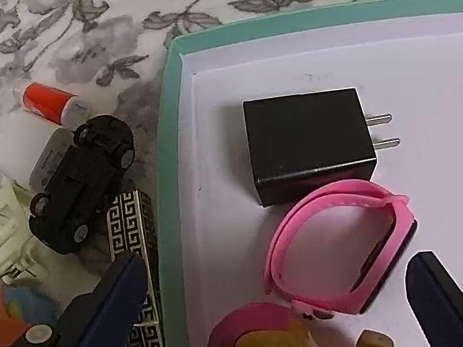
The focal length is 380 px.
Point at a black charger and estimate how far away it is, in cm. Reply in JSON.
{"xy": [307, 141], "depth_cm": 15.4}
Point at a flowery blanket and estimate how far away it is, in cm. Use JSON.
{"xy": [81, 4], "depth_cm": 26.0}
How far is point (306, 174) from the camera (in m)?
0.149
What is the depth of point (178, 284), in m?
0.148
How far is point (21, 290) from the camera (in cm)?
15.5
